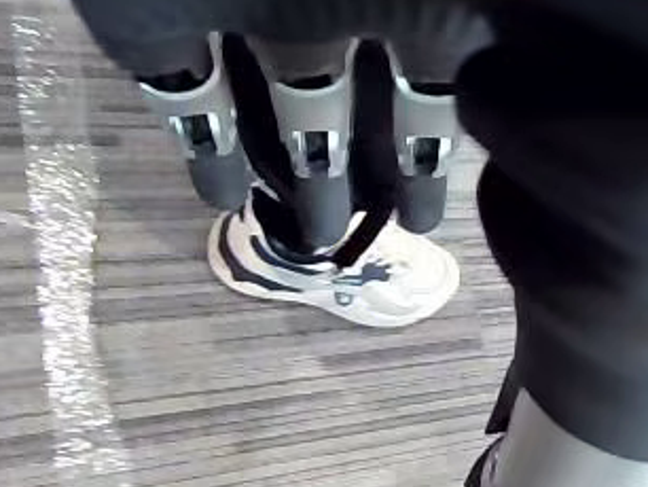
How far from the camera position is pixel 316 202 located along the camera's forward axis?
23.3cm

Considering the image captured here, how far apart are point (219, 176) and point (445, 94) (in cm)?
9.3

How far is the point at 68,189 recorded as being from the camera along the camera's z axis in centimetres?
58.0

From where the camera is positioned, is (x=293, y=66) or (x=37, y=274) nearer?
(x=293, y=66)

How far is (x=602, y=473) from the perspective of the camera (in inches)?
4.35

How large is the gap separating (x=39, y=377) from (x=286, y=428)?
0.666ft

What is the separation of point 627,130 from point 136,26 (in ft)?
0.235

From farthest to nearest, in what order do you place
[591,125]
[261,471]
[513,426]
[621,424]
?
[261,471] > [513,426] > [621,424] > [591,125]

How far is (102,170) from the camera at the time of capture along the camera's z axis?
0.592 m

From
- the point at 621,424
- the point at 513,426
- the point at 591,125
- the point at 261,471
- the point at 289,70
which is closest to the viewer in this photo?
the point at 591,125

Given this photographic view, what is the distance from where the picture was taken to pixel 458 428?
60.4 centimetres

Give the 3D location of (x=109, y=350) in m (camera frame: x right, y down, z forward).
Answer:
(-0.177, 0.091, 0.549)

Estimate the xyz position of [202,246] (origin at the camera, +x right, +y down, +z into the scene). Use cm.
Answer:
(-10.8, 0.5, 59.6)

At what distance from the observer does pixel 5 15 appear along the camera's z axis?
1.998 ft

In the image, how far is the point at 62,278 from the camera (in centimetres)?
55.8

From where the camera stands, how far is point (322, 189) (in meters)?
0.223

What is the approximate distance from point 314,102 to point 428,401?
494 mm

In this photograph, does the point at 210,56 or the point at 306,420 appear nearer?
the point at 210,56

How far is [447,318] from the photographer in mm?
637

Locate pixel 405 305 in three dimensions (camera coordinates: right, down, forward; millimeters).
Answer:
(73, 56, 566)

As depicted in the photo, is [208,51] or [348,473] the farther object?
[348,473]

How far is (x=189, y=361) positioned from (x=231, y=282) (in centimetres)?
7.7

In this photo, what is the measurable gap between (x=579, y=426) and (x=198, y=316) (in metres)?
0.496
